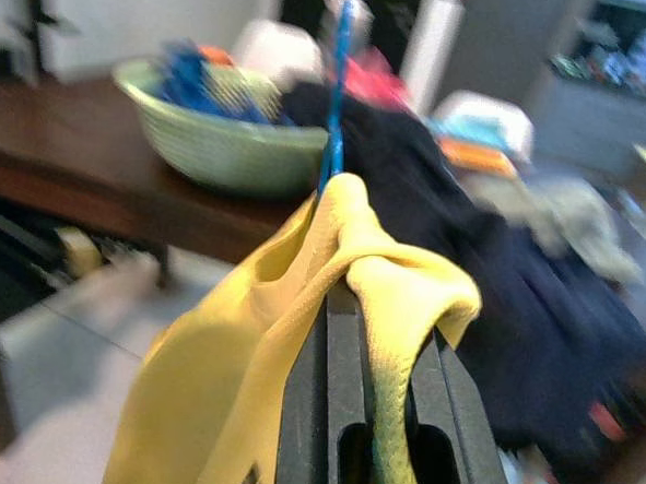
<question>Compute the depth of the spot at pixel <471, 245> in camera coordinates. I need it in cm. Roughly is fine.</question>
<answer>46cm.</answer>
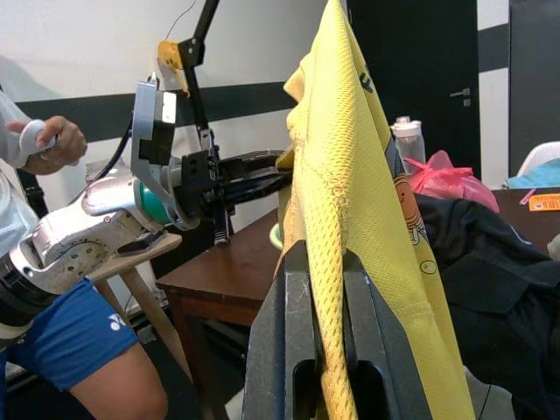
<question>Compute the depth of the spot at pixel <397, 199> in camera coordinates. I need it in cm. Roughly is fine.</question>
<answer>14cm.</answer>
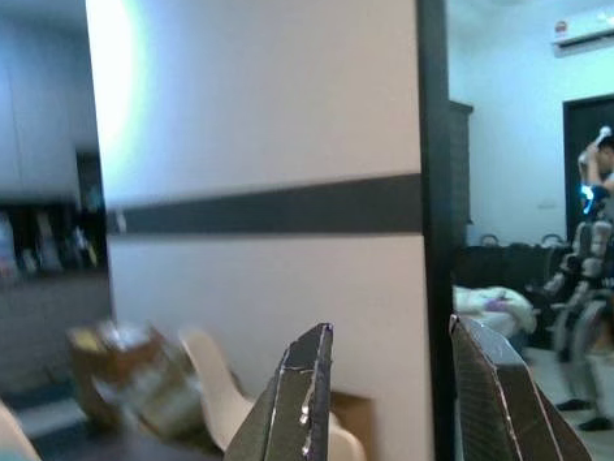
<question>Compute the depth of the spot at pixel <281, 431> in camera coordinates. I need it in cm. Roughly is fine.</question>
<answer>8cm.</answer>
